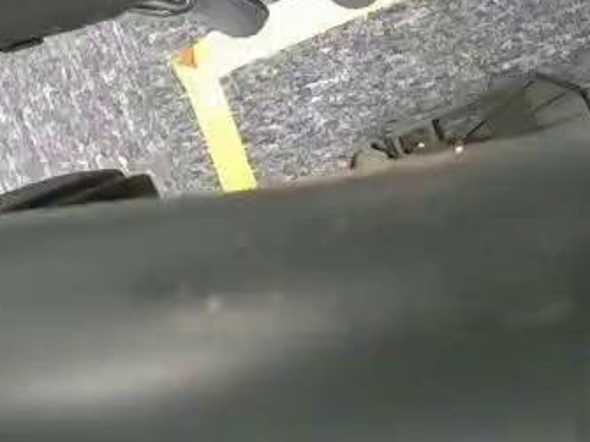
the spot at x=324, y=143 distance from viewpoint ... 745 millimeters.
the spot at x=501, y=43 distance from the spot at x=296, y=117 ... 214 millimeters.
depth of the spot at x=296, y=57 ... 731 millimeters.
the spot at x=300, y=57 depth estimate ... 730 millimeters.
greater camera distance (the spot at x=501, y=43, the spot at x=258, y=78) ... The spot at x=258, y=78.
